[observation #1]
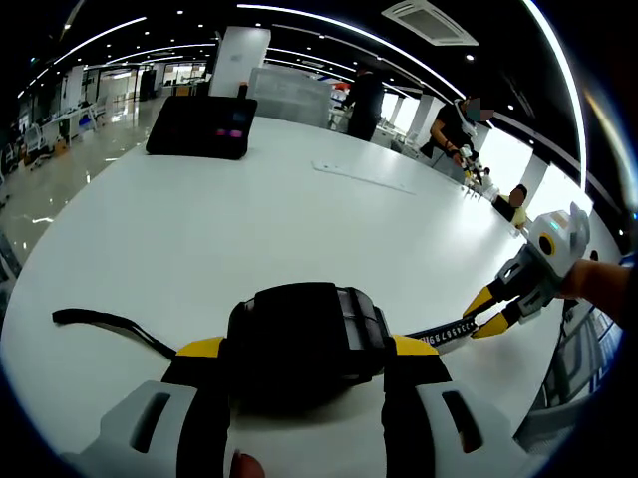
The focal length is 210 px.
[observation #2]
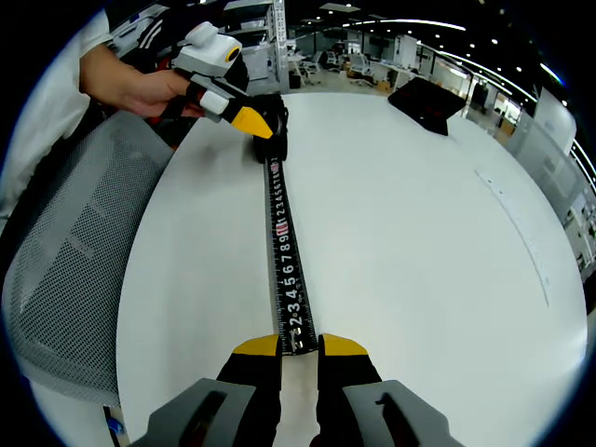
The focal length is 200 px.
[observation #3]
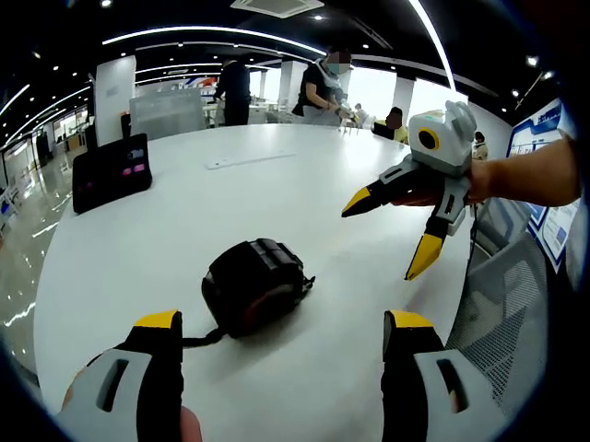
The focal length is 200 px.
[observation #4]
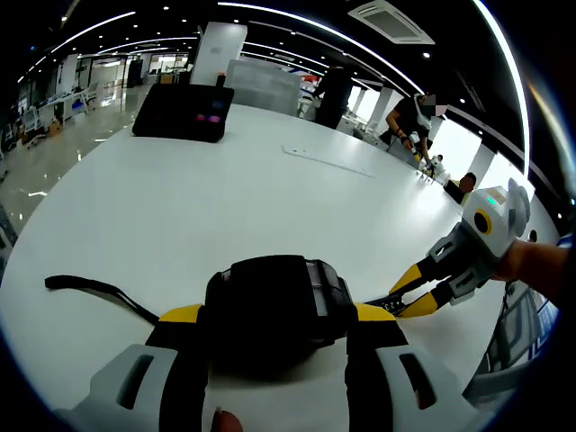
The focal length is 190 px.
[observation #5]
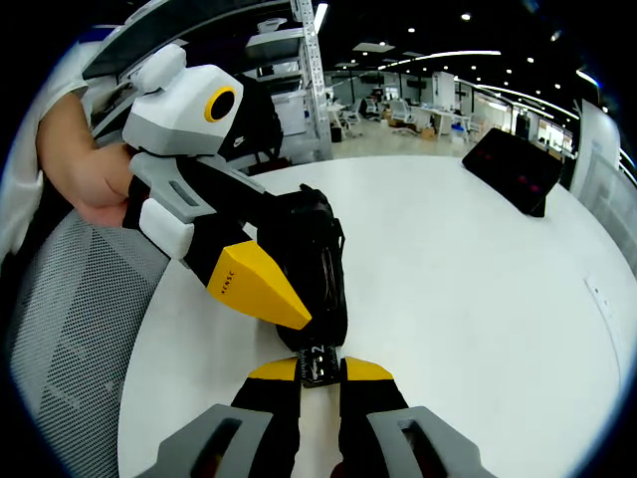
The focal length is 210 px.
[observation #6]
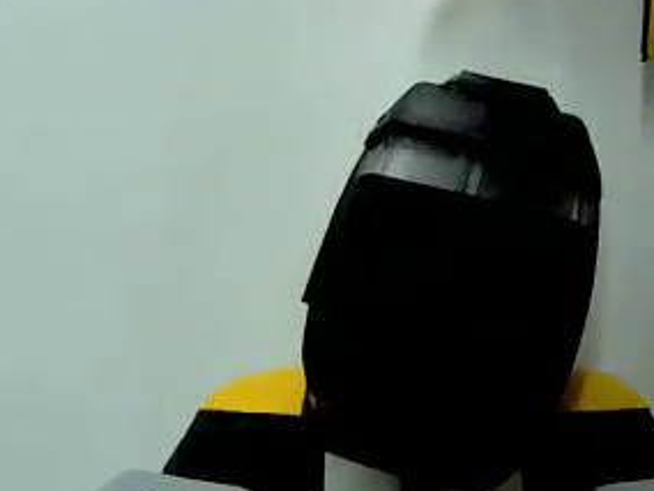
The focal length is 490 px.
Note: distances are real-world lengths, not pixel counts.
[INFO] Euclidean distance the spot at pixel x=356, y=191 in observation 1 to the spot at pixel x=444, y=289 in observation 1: 0.257 m
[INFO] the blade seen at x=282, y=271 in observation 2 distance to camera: 0.146 m
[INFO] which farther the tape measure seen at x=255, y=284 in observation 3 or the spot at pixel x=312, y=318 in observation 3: the spot at pixel x=312, y=318 in observation 3
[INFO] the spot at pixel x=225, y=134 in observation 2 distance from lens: 0.321 m
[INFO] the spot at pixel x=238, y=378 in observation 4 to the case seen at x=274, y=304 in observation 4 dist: 0.089 m
